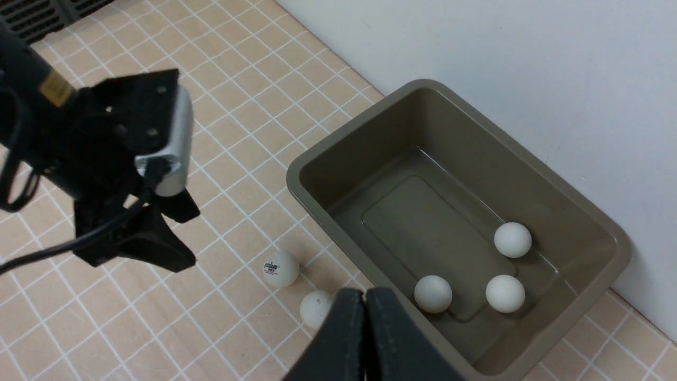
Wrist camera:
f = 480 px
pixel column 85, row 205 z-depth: 33.0 cm
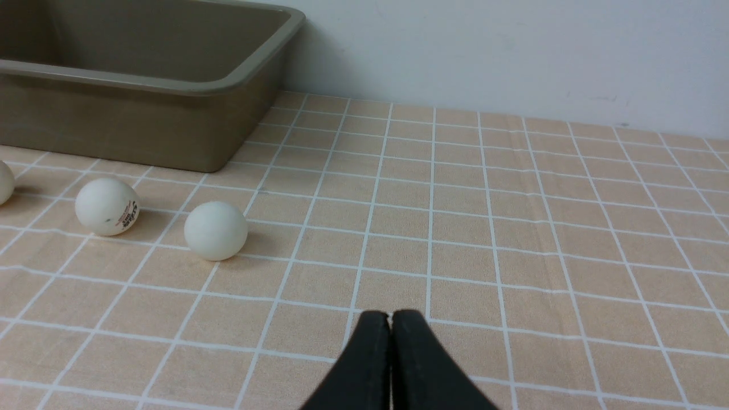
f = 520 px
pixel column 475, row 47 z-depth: 53.7 cm
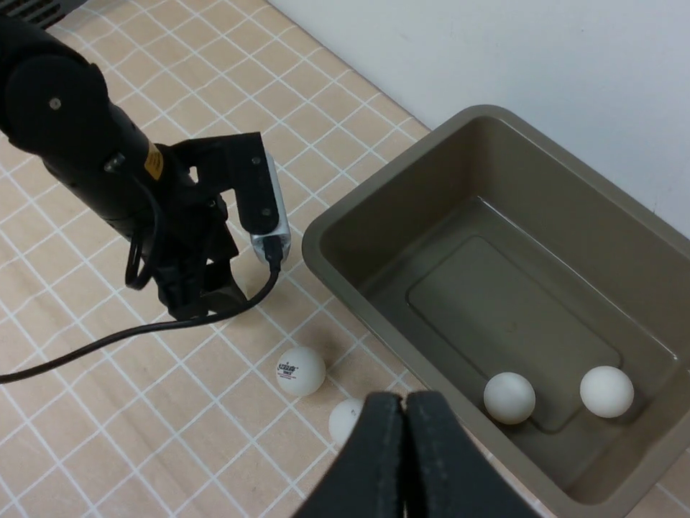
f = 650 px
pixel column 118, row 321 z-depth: 58.8 cm
